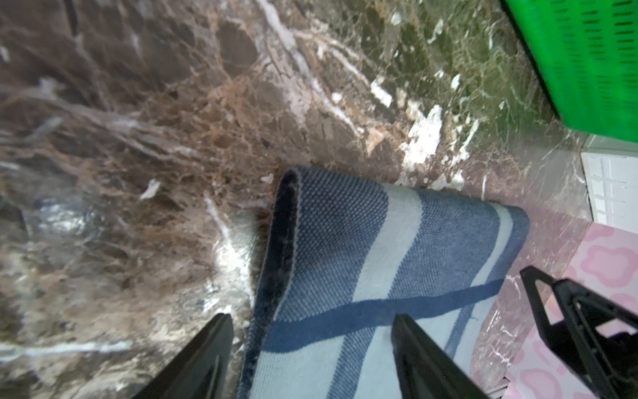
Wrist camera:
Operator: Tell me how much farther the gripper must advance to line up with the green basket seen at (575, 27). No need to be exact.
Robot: 12 centimetres
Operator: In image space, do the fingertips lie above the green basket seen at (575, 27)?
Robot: no
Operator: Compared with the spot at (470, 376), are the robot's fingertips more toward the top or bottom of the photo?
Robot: top
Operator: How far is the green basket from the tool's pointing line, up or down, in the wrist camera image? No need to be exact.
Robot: up by 12 centimetres
